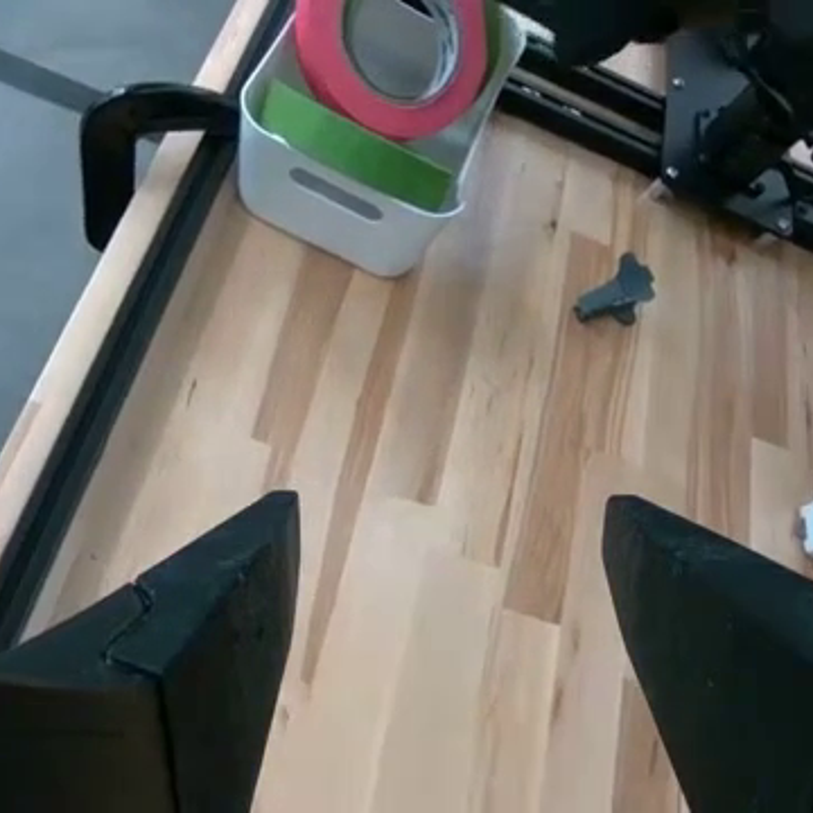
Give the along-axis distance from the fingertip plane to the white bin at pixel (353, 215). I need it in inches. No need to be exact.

14 in

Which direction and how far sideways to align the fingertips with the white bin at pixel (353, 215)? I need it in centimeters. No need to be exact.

left 4 cm

